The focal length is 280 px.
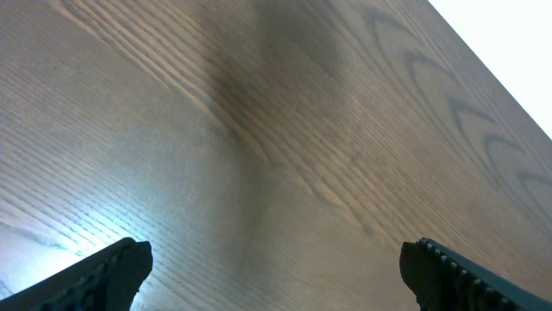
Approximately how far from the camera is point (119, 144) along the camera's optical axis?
0.945 ft

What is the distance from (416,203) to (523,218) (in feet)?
0.82

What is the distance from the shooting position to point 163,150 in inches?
11.89

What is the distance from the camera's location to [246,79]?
13.12 inches

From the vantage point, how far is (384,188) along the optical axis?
1.300ft

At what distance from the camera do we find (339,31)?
377 millimetres

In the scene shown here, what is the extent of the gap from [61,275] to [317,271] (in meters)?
0.33

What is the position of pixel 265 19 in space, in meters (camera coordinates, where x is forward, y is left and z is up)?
(0.342, 0.016, 0.167)

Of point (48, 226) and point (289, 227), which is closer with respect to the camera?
point (48, 226)

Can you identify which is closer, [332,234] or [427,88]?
[332,234]

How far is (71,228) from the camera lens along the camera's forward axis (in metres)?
0.27

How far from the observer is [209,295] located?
0.32 meters

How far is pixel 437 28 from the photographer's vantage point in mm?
435

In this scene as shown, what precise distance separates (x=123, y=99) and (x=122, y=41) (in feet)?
0.20

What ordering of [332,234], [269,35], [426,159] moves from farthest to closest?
[426,159] → [332,234] → [269,35]

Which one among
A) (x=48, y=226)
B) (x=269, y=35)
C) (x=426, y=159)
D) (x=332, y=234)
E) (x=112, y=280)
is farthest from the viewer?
(x=426, y=159)

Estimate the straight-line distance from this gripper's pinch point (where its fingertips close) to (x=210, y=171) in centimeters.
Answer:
23.6

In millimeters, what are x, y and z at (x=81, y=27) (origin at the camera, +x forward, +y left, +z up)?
(279, 198, 129)

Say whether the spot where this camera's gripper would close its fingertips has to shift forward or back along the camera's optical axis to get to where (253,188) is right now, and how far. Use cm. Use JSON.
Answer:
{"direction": "forward", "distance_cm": 23.9}

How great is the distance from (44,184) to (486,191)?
0.61 meters

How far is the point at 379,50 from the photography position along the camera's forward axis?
0.40 meters

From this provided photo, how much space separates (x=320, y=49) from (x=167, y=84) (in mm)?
196

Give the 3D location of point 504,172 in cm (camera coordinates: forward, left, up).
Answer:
(48.0, -39.2, -2.8)

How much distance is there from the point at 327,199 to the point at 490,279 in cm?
30.2

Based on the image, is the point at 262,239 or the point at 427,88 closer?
the point at 262,239

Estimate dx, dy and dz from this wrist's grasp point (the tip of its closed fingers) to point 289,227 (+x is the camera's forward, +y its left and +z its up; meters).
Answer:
(0.253, -0.015, -0.055)

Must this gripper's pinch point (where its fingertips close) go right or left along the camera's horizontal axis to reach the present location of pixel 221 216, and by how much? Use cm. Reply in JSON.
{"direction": "left", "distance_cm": 6.4}
